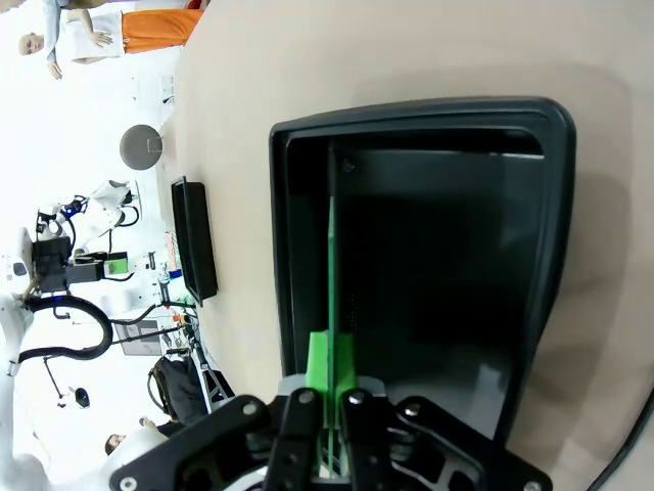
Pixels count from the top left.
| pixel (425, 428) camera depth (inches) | 3.6 |
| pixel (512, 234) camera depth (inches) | 4.4 |
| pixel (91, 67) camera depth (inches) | 91.6 |
